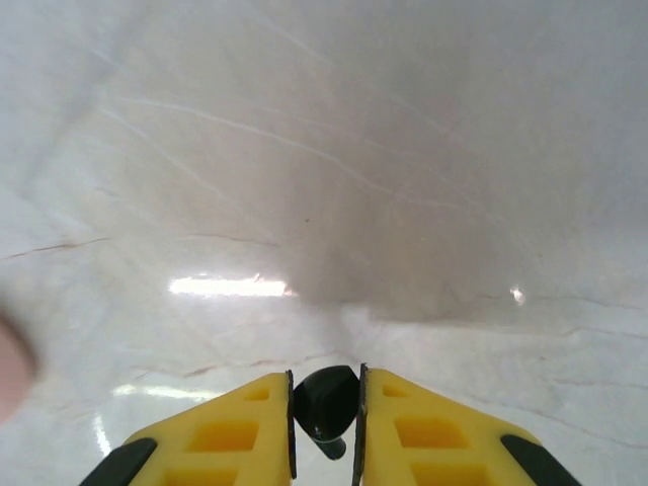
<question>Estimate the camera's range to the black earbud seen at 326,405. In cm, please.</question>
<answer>Around 8.3 cm.</answer>
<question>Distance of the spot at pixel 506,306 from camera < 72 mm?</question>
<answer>No.</answer>
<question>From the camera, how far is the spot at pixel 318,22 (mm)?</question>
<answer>Around 79 mm.</answer>
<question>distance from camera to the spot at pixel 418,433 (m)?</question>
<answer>Around 0.070 m.</answer>
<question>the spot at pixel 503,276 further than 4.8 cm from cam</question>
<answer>Yes.</answer>
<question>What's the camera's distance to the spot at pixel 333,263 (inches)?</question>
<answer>Around 4.0 in.</answer>
